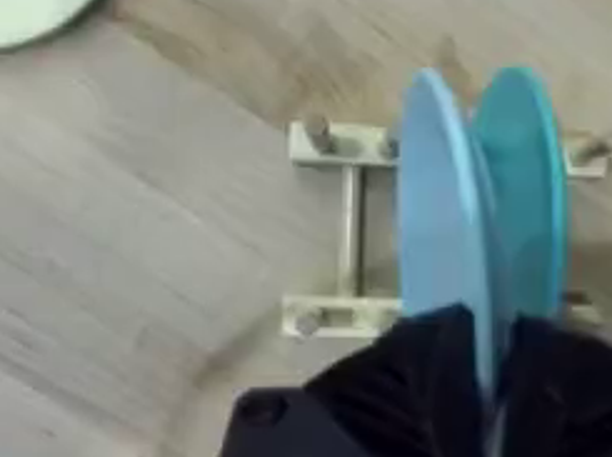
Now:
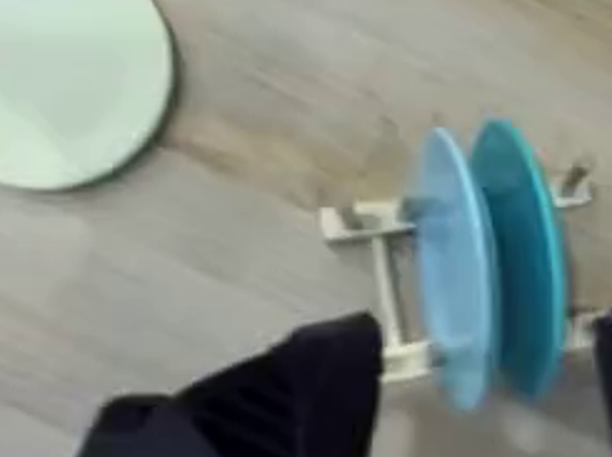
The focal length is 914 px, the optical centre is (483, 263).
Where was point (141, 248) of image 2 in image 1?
[64, 135]
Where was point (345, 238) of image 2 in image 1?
[311, 161]
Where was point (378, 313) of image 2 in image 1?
[339, 254]
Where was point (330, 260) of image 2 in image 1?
[289, 185]
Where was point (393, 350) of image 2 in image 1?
[343, 303]
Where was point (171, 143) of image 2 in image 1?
[114, 14]
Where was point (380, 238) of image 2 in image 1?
[354, 169]
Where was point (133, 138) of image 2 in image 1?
[72, 3]
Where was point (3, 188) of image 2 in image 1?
out of view
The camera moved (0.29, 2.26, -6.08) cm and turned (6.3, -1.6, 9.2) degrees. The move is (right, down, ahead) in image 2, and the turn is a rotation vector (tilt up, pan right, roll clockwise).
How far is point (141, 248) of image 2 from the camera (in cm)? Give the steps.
Same point in image 1: (64, 135)
Lens distortion: small
With the camera's turn undone = (64, 135) rotated by (-6.3, 1.6, -9.2) degrees = (90, 302)
Shift in y = 302 - 248 = 54 px
Pixels from centre = 302 - 263 = 39 px
Depth = (focal length * move down - pixels from centre * move ahead) / shift = (914 * 2.26 - 39 * (-6.08)) / 54 = (2065.64 - (-237.12)) / 54 = 2302.76 / 54 = 42.6 cm
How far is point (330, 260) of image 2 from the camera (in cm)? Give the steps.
Same point in image 1: (289, 185)
Lens distortion: small
With the camera's turn undone = (289, 185) rotated by (-6.3, 1.6, -9.2) degrees = (314, 315)
Shift in y = 315 - 260 = 55 px
Pixels from centre = 315 - 263 = 52 px
Depth = (focal length * move down - pixels from centre * move ahead) / shift = (914 * 2.26 - 52 * (-6.08)) / 55 = (2065.64 - (-316.16)) / 55 = 2381.8 / 55 = 43.3 cm
